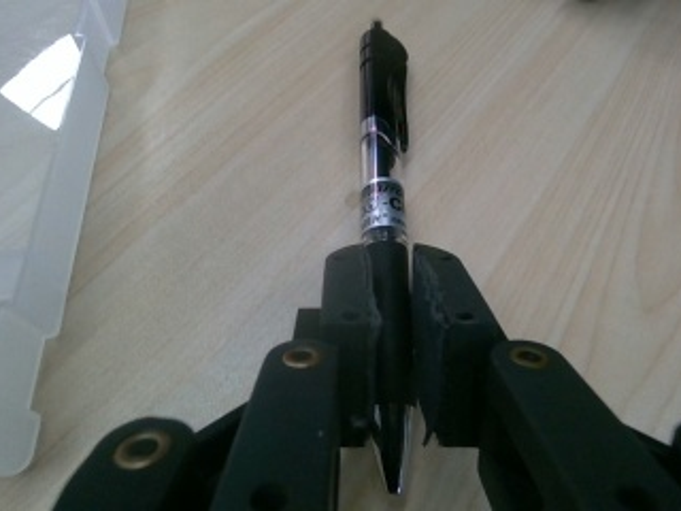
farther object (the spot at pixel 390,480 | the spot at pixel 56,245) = the spot at pixel 56,245
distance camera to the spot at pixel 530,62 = 17 cm
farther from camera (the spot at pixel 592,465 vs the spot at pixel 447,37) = the spot at pixel 447,37
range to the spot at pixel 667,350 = 12 cm
